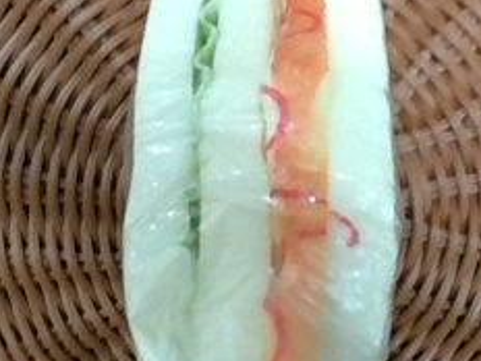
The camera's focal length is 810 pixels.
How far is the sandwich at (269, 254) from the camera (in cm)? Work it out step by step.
Real size ≈ 4.7 cm
Edges: (125, 254), (397, 254)
Apparent size = 397 - 125 = 272 px
Depth = focal length · real size / apparent size = 810 · 4.7 / 272 = 14.0 cm
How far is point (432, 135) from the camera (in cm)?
21.7
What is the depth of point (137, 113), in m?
0.148
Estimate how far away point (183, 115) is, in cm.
14.6
